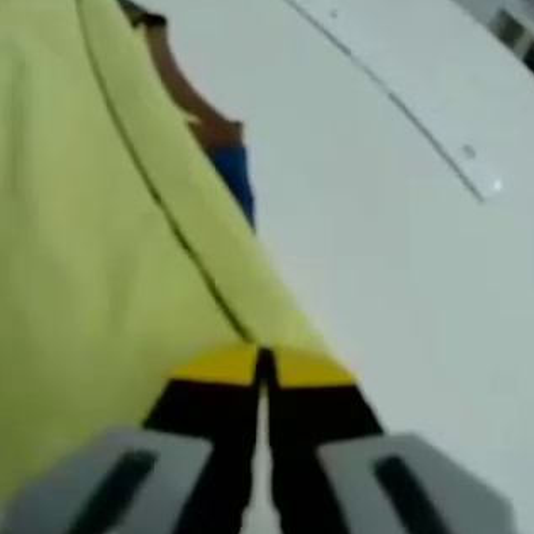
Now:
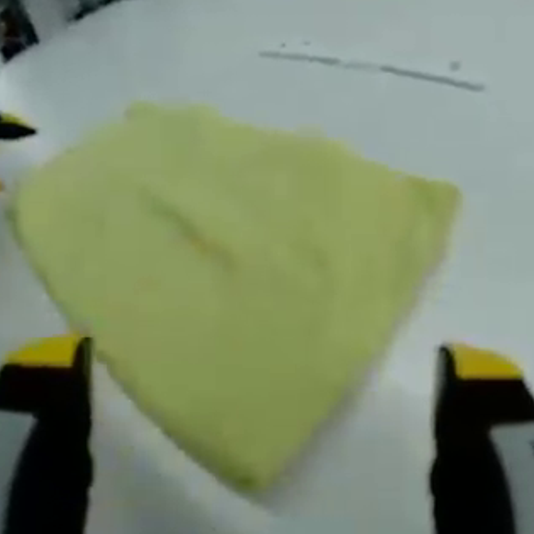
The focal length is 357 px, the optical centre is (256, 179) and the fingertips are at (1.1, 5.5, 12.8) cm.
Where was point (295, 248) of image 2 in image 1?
[104, 266]
